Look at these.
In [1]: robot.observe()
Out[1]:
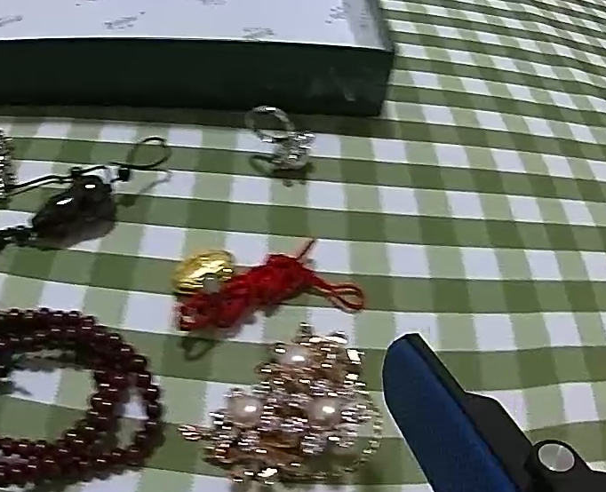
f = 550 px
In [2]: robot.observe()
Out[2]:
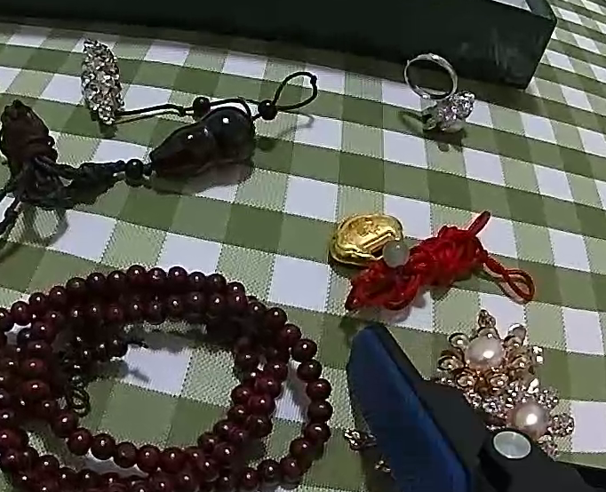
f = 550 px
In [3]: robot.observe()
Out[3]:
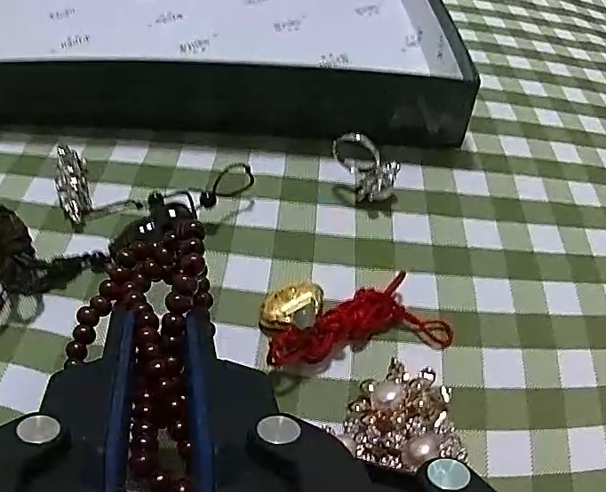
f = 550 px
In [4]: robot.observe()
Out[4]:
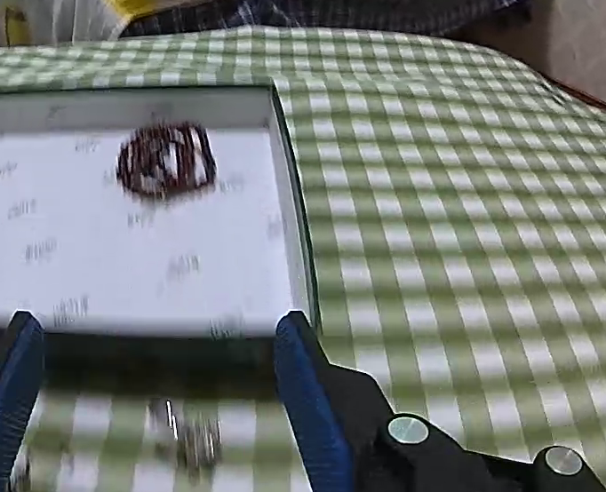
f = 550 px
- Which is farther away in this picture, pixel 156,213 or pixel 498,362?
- pixel 156,213
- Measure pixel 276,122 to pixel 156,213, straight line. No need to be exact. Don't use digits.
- ten centimetres
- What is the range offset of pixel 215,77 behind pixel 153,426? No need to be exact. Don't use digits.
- twenty-one centimetres
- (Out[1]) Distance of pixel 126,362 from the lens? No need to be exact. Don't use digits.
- fourteen centimetres
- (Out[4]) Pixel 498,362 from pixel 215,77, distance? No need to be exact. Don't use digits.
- thirty centimetres
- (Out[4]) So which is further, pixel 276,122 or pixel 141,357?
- pixel 276,122
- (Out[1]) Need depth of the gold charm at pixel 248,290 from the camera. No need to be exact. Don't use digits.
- seventeen centimetres
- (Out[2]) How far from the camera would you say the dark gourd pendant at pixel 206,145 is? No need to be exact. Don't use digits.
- fifteen centimetres
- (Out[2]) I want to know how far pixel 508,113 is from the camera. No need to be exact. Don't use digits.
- twenty centimetres
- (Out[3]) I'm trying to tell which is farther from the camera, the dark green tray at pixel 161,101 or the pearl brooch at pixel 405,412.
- the dark green tray
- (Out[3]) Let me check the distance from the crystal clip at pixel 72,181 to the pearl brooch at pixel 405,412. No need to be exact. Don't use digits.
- fifteen centimetres
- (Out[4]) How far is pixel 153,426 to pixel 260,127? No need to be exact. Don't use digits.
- twenty-three centimetres
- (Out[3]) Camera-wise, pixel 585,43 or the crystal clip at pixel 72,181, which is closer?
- the crystal clip at pixel 72,181
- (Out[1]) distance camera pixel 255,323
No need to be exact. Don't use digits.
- seventeen centimetres
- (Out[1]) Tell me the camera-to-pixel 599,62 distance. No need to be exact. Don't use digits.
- thirty-two centimetres
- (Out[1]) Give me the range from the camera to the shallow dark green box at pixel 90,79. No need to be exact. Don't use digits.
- twenty-one centimetres
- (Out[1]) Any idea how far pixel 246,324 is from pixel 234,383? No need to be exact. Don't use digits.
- two centimetres
